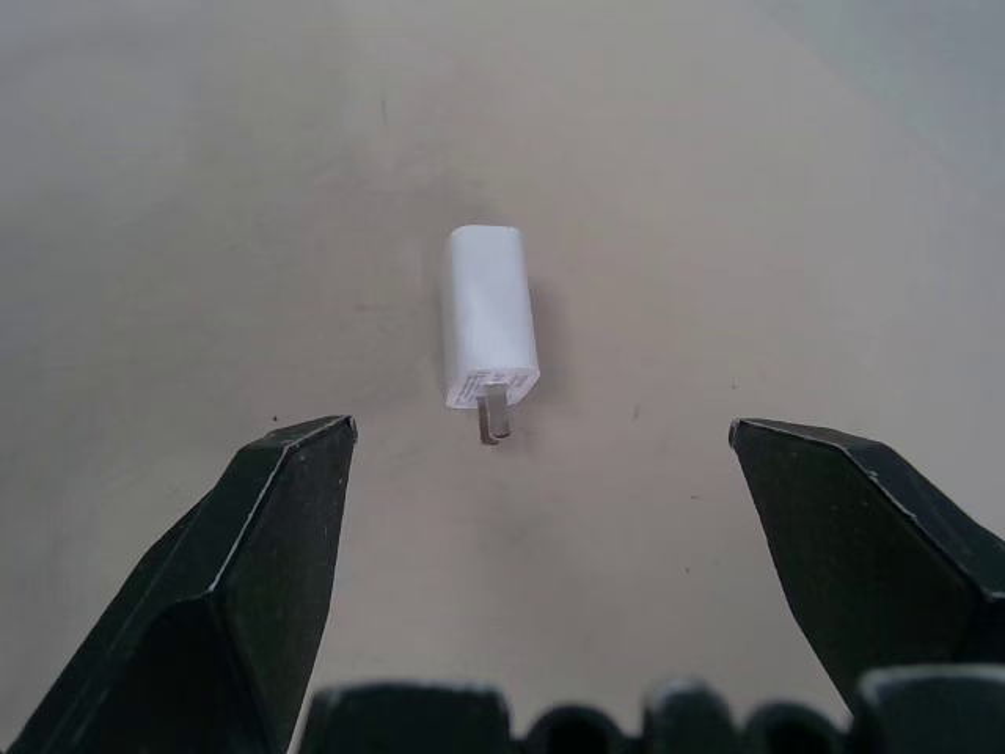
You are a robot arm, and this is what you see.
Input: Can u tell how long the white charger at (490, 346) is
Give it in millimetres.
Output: around 61 millimetres
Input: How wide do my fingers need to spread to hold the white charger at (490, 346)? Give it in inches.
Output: Close to 1 inch.
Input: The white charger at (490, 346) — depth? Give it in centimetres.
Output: I'd estimate 16 centimetres.
